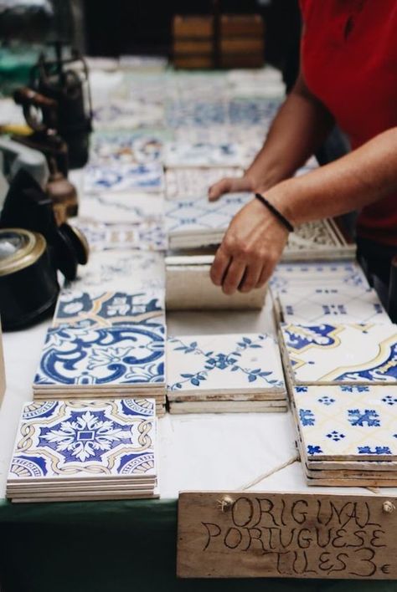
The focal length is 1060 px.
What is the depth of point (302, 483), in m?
1.055
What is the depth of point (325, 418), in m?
1.087
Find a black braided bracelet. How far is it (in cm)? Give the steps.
Pixel: (275, 212)
Endpoints: (255, 193), (293, 231)
Size in the image = √((293 - 255)² + (231 - 193)²) = 54 px
True size ≈ 6.1 cm
Distance from the camera = focal length × true size / size in the image = 1060 × 6.1 / 54 = 119.7 cm
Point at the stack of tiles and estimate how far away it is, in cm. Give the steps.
Pixel: (85, 451)
Endpoints: (11, 462), (155, 441)
Size in the image = √((155 - 11)² + (462 - 441)²) = 146 px
True size ≈ 14.4 cm
Distance from the camera = focal length × true size / size in the image = 1060 × 14.4 / 146 = 104.5 cm
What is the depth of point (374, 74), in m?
1.313
